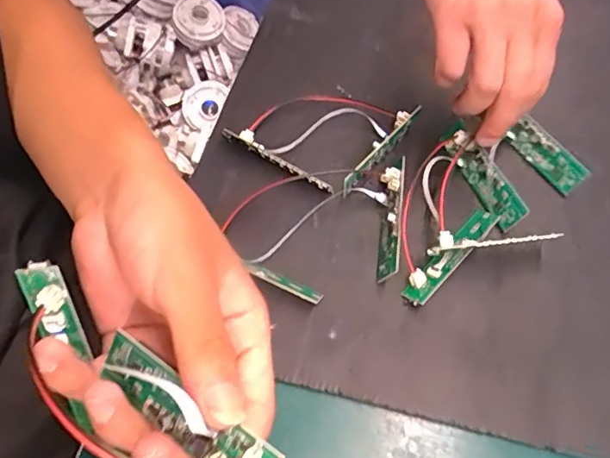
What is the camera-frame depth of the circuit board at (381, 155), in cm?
36.1
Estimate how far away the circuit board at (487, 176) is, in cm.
35.7
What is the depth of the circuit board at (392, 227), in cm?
34.0
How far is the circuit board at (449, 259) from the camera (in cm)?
33.6
